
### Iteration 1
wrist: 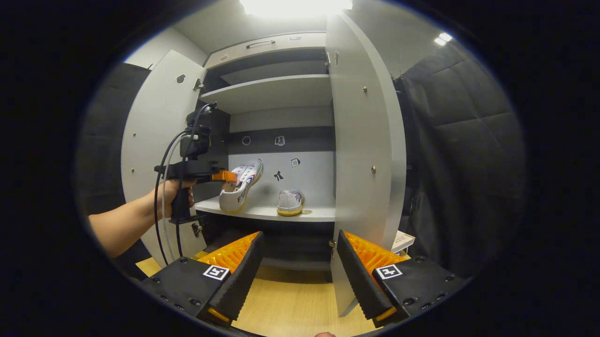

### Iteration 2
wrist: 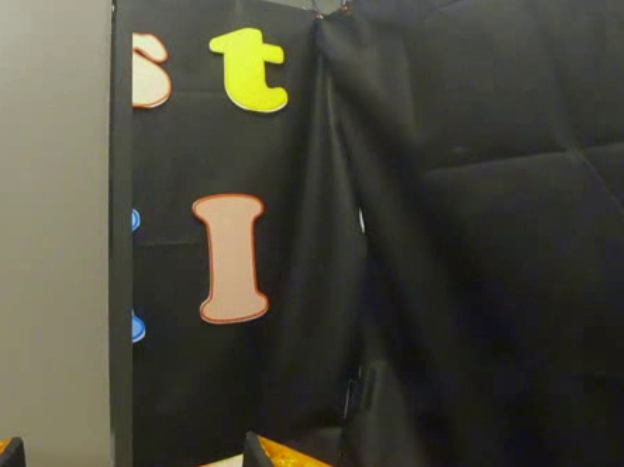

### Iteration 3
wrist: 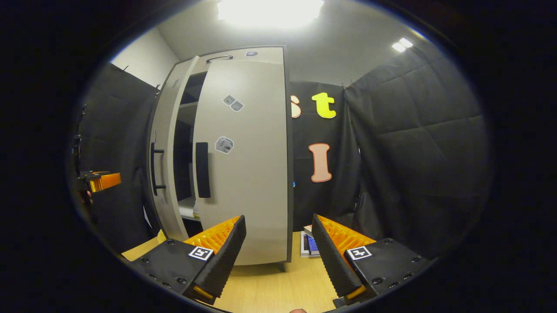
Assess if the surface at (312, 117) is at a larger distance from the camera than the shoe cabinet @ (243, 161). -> yes
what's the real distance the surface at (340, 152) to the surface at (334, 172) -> Looks like 19.5 cm.
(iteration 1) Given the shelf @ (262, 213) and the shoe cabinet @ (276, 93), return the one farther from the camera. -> It's the shoe cabinet.
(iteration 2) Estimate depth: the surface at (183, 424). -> I'd estimate 95.9 cm.
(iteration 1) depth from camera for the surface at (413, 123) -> I'd estimate 78.4 cm.
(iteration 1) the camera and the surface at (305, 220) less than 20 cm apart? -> no
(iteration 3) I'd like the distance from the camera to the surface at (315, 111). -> I'd estimate 107.5 cm.
